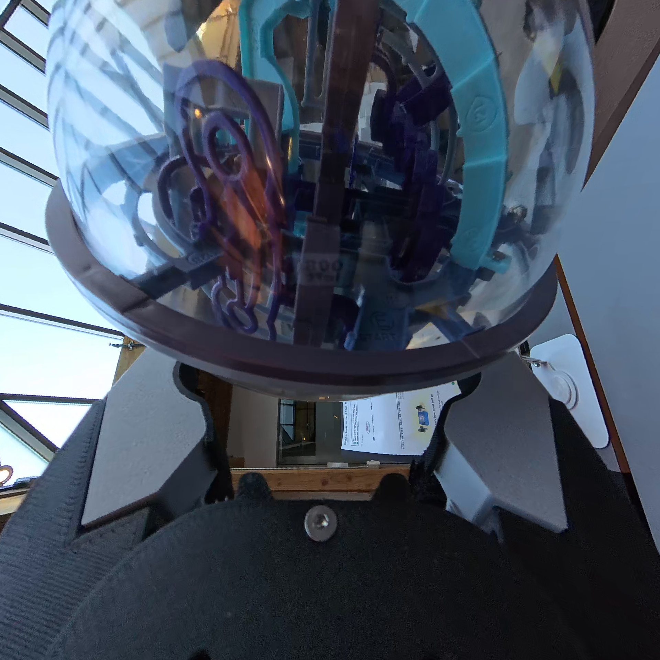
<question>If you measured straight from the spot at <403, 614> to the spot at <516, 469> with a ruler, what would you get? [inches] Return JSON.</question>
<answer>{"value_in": 1.5}</answer>
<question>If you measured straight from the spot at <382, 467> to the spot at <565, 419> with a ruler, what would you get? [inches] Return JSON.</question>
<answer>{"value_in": 117.2}</answer>
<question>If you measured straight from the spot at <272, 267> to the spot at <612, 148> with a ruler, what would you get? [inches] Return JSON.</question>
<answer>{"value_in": 27.7}</answer>
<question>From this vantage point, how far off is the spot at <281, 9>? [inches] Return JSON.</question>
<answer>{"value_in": 2.5}</answer>
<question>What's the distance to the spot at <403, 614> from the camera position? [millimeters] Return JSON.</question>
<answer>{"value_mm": 40}</answer>
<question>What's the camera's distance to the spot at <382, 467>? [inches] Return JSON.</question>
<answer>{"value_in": 106.5}</answer>
